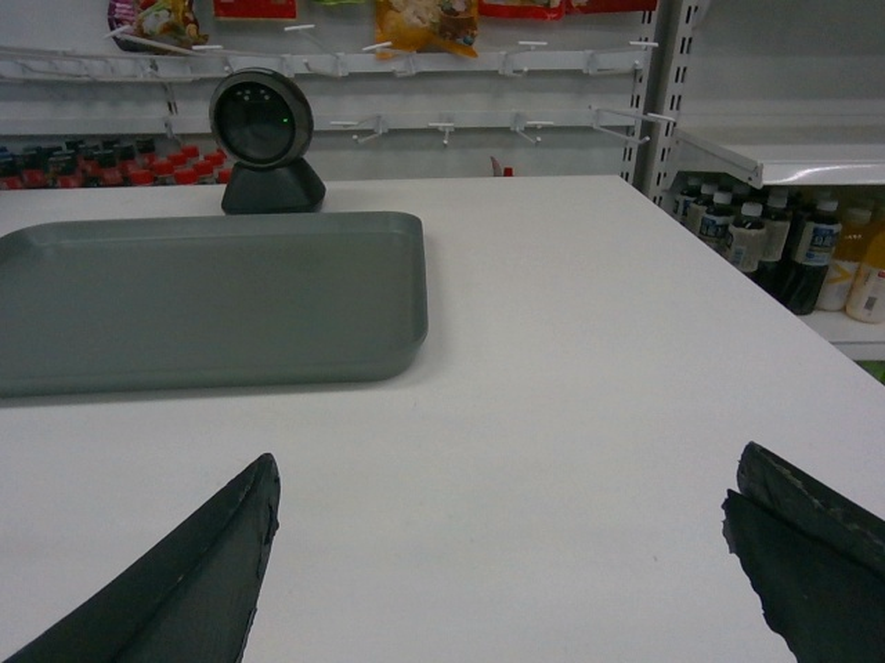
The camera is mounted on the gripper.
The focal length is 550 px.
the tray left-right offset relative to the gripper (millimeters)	100 left
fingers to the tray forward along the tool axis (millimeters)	315
